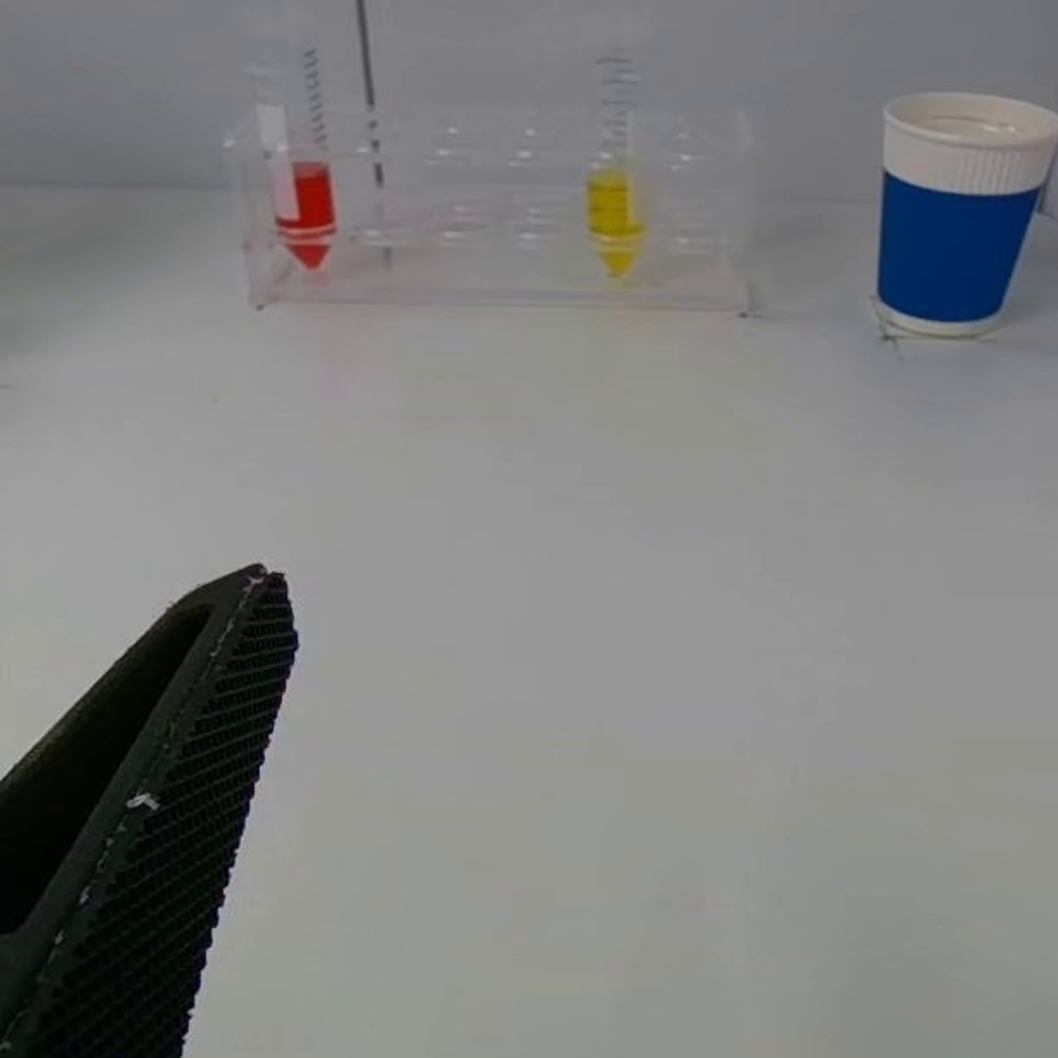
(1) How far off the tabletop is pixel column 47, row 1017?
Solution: 150 mm.
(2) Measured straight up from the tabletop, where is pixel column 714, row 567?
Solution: 0 mm.
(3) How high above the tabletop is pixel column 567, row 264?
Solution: 19 mm.
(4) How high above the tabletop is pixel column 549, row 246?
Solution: 26 mm.
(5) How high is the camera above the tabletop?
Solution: 214 mm.
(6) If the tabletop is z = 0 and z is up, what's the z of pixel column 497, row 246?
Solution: 25 mm.
